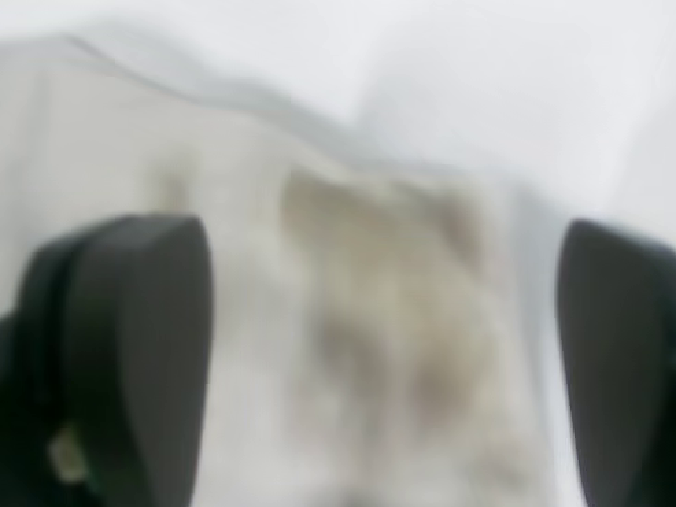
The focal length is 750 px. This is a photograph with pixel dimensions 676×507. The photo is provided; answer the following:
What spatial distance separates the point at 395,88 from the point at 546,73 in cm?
3.6

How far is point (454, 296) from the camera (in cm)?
17.2

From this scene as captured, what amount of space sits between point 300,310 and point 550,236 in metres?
0.062

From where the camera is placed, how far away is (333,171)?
187 mm

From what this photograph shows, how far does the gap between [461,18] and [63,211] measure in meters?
0.119

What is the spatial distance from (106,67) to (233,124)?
46 millimetres

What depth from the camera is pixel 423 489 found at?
0.553 feet

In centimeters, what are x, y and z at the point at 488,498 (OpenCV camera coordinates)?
(3.4, 5.5, 16.4)

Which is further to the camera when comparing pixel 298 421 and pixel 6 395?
pixel 298 421

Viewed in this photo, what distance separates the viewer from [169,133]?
20.6cm

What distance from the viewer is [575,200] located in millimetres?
168

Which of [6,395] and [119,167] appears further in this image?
[119,167]

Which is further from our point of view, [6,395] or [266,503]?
[266,503]

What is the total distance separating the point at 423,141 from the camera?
0.598 feet

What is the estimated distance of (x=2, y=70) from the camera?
23.2cm

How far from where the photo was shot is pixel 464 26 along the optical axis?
181 millimetres

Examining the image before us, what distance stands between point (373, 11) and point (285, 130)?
0.119ft

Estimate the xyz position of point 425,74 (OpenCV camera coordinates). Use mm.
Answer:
(21, -43, 184)

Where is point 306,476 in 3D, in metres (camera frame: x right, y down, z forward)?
(-0.007, 0.054, 0.179)

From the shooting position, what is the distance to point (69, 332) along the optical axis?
8.2cm
